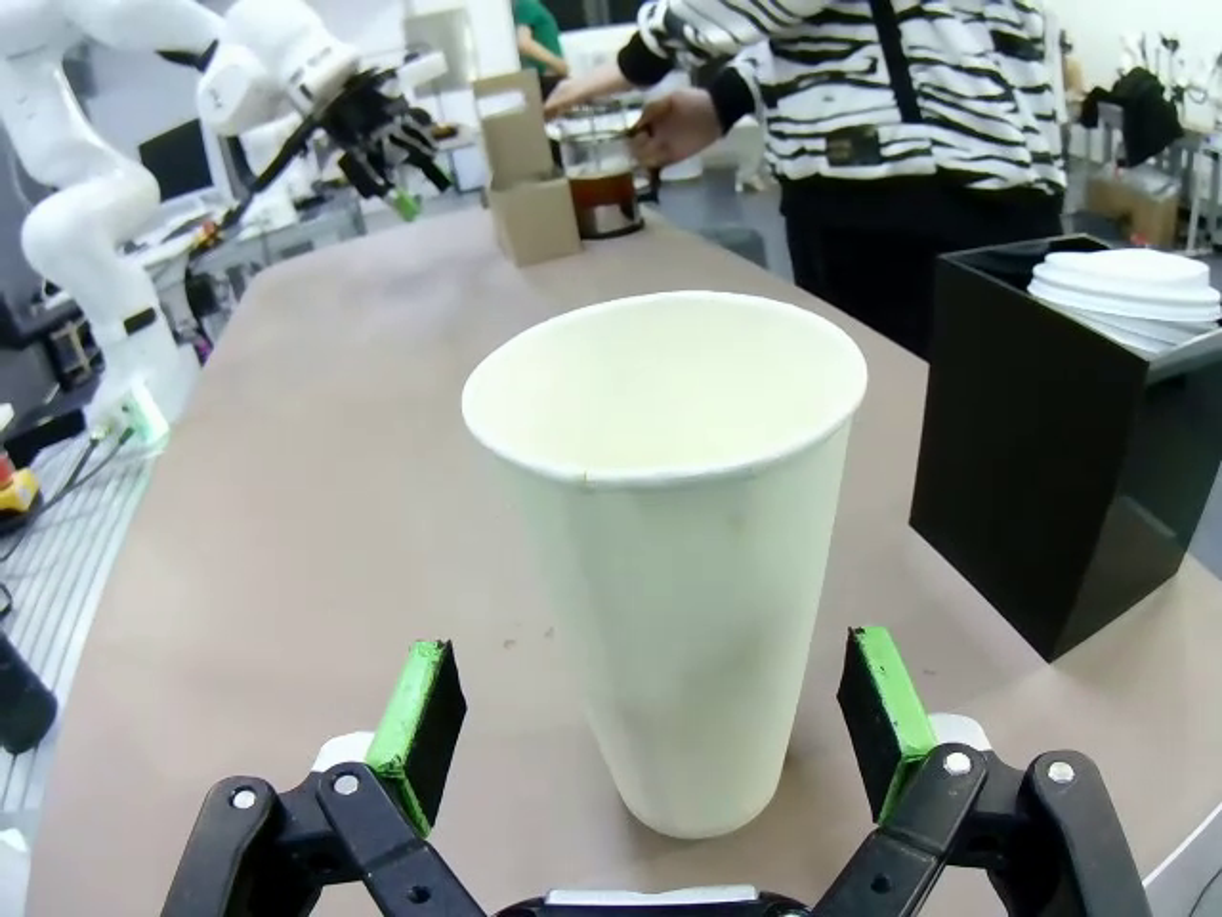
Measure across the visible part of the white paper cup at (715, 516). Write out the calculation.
Real size ≈ 12.6 cm
Endpoints: (626, 298), (795, 711)
Apparent size = sqrt((795 - 626)^2 + (711 - 298)^2) = 446 px
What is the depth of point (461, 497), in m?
0.41
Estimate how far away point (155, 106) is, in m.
4.43
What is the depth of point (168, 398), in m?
0.86
